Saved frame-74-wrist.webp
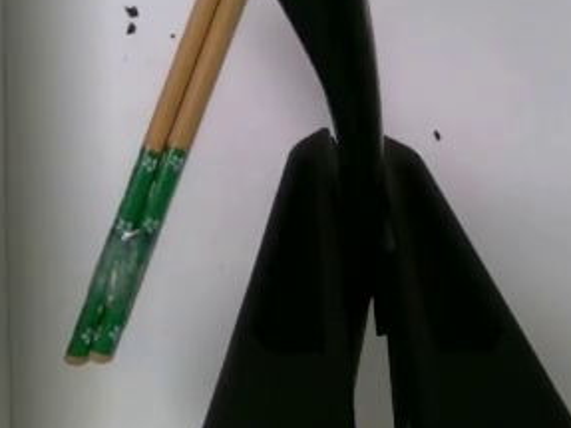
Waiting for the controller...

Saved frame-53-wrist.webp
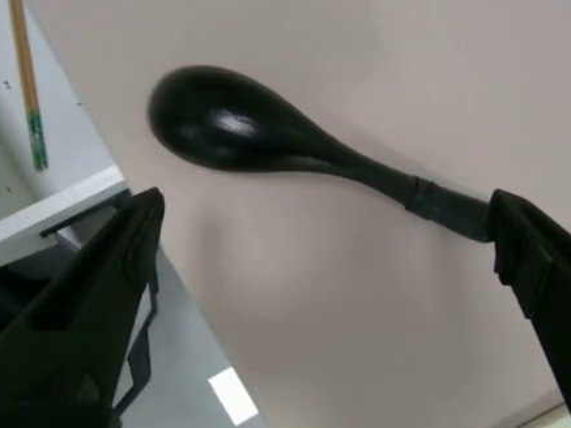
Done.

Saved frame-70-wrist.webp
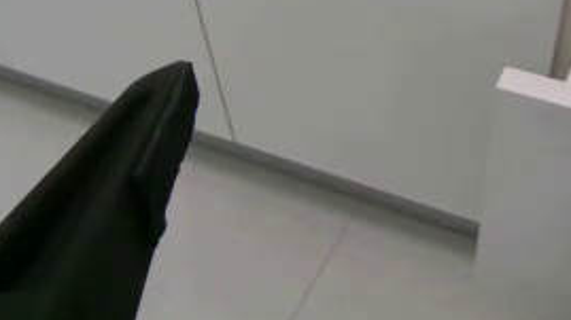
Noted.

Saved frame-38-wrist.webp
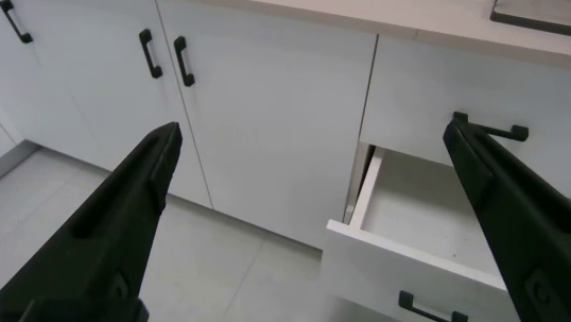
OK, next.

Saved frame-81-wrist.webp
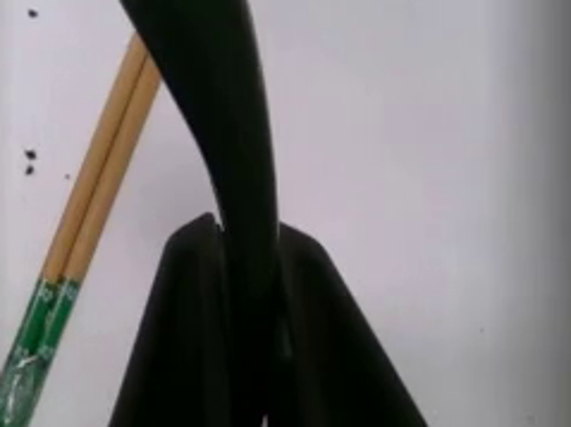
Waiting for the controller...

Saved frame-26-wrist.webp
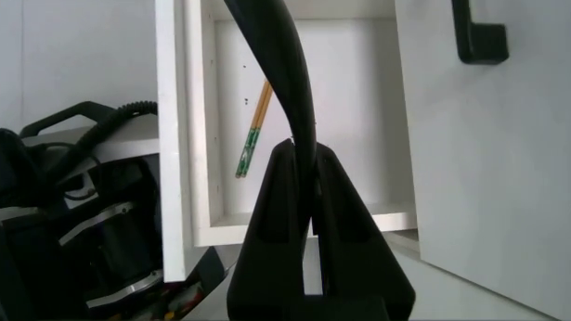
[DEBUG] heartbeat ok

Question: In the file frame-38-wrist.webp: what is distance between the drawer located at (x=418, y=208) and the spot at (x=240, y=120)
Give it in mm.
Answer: 418 millimetres

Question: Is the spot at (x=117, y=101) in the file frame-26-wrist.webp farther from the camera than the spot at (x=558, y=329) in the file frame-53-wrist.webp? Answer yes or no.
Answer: Yes

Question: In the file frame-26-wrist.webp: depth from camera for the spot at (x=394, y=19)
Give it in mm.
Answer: 448 millimetres

